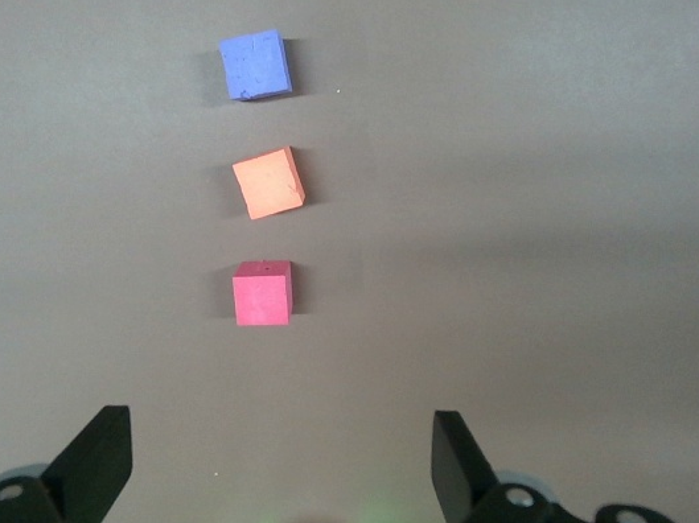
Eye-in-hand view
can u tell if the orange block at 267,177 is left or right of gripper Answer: left
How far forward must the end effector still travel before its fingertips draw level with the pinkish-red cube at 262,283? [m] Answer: roughly 0.411 meters
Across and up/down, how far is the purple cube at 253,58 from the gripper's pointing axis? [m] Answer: left: 0.053 meters; up: 0.220 meters
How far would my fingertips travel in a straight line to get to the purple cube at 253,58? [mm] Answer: roughly 437 millimeters
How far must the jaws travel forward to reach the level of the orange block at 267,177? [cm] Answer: roughly 39.2 centimeters
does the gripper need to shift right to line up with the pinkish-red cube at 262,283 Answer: no
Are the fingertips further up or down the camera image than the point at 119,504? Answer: up
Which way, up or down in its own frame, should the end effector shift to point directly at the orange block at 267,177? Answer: up
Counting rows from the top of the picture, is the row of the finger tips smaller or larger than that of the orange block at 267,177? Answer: larger
